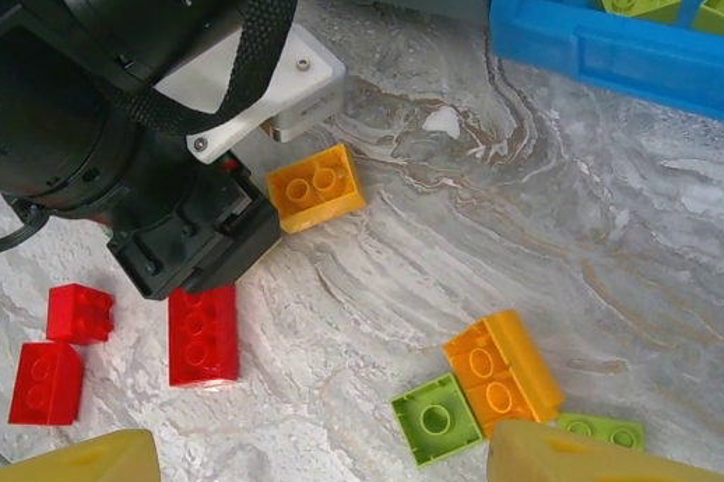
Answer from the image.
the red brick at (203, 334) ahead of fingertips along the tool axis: 0.175 metres
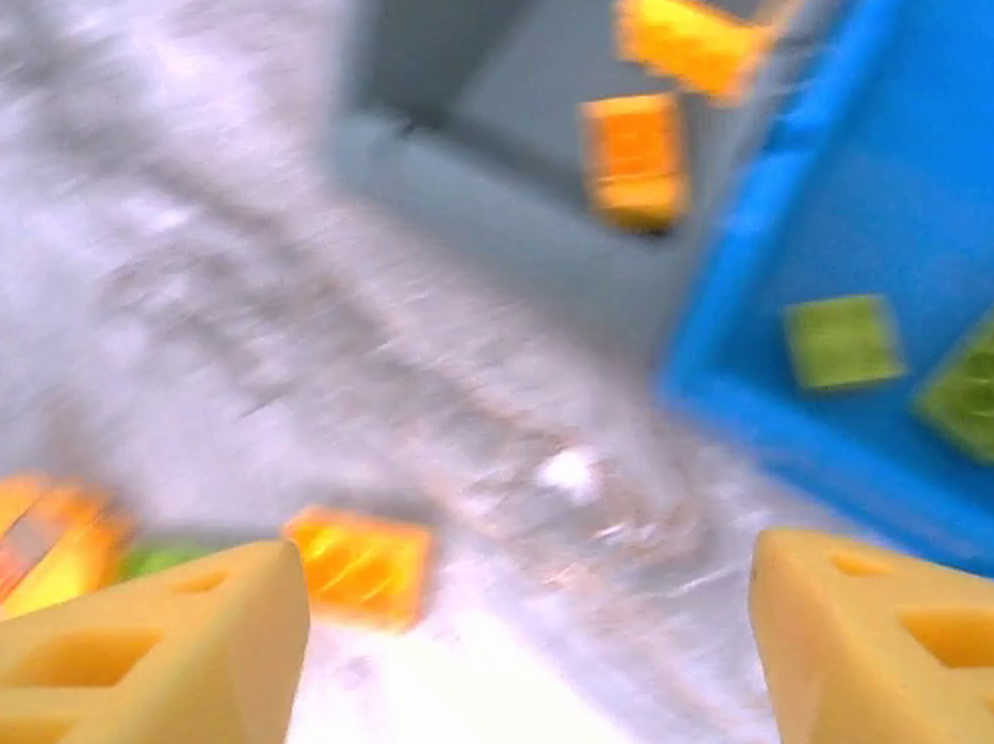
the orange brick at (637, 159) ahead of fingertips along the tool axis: 0.233 metres
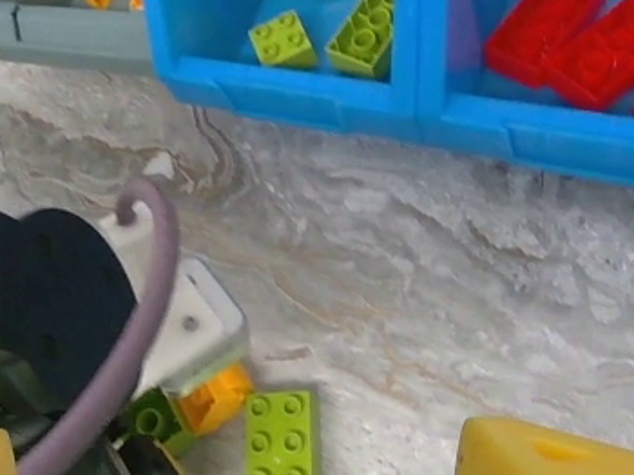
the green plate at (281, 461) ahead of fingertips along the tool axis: 0.167 metres
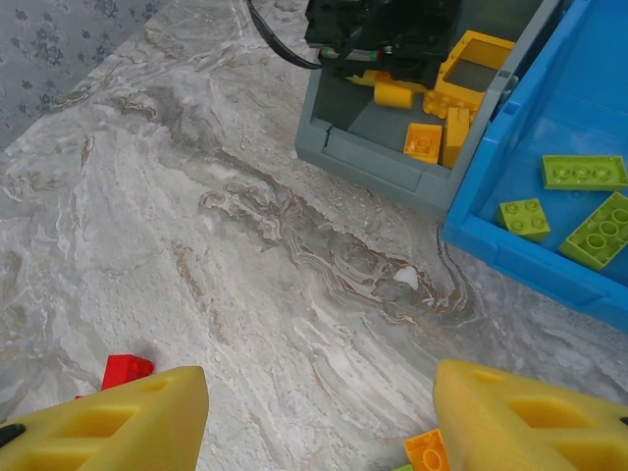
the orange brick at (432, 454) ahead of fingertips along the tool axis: 0.091 metres
